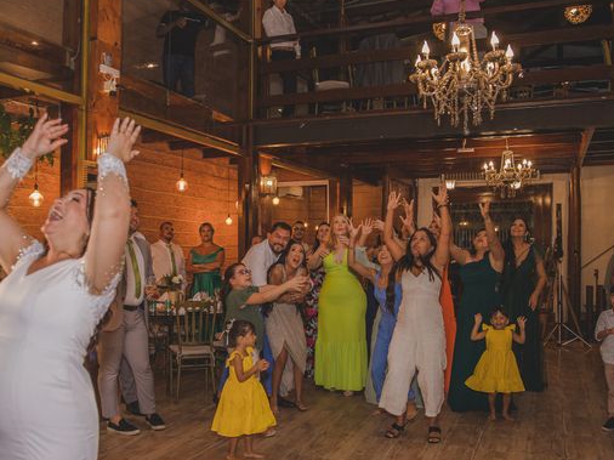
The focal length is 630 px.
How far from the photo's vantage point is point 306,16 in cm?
1113

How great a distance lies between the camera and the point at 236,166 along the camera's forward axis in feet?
37.7

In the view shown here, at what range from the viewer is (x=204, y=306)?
6033 mm

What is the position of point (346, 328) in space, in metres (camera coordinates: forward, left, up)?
(5.99, -0.38, -0.94)

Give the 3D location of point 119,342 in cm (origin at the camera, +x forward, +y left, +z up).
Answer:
(483, 146, -88)

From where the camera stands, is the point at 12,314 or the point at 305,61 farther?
the point at 305,61

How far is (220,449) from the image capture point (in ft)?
14.8

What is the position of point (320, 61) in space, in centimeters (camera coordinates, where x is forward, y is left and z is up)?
(821, -18, 220)

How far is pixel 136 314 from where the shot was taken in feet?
16.1

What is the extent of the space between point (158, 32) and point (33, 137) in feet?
18.1

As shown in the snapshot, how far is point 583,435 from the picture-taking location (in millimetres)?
5063

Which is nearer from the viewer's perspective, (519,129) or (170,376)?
(170,376)

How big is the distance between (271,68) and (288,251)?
4193mm

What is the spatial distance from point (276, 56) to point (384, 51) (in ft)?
6.61

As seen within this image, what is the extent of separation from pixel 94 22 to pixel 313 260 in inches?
125

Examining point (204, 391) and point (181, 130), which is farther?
point (181, 130)

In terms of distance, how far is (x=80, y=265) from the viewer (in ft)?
5.81

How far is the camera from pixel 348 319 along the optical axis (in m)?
5.97

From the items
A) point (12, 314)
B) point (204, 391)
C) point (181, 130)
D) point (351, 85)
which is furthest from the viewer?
point (351, 85)

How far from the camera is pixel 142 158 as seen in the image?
29.4 ft

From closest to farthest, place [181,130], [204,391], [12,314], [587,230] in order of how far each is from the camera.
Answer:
[12,314] < [204,391] < [181,130] < [587,230]

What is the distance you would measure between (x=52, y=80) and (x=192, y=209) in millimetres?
4398

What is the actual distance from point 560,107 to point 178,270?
5.04 m
